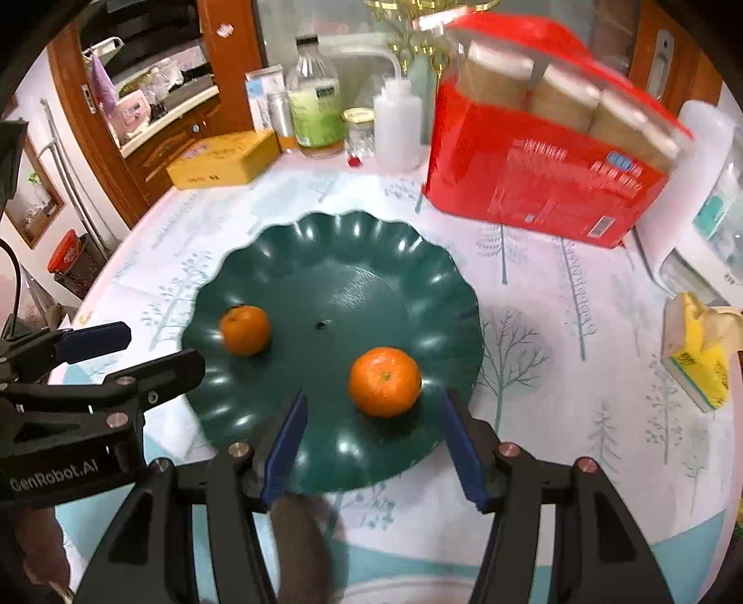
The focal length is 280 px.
Prompt: Measured side to side, is the large orange at (385,378) larger than 1 inch?
Response: Yep

Prompt: From the camera, how far is the dark green scalloped plate?
Response: 9.6 inches

